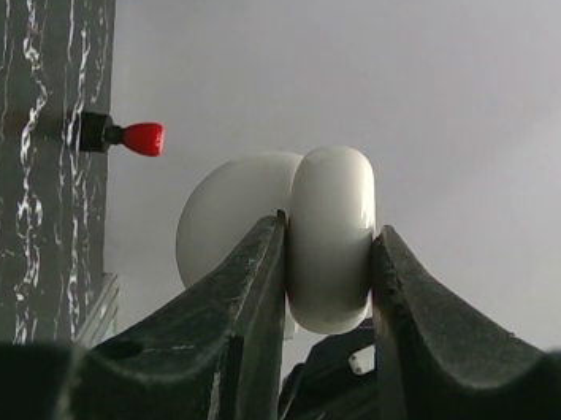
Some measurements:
Compare the charging case at column 333, row 208 with the spot at pixel column 281, row 3: which one is closer to the camera? Reply in plain English.
=> Depth-wise, of the charging case at column 333, row 208 and the spot at pixel column 281, row 3, the nearer is the charging case at column 333, row 208.
Give an estimate of the distance between the charging case at column 333, row 208 and the spot at pixel column 173, row 205. Reply in plain English.
=> A straight line from the charging case at column 333, row 208 to the spot at pixel column 173, row 205 would be 702 mm long.
please estimate depth for the spot at pixel column 433, row 148
Reply in plain English.
=> The camera depth at the spot at pixel column 433, row 148 is 777 mm.
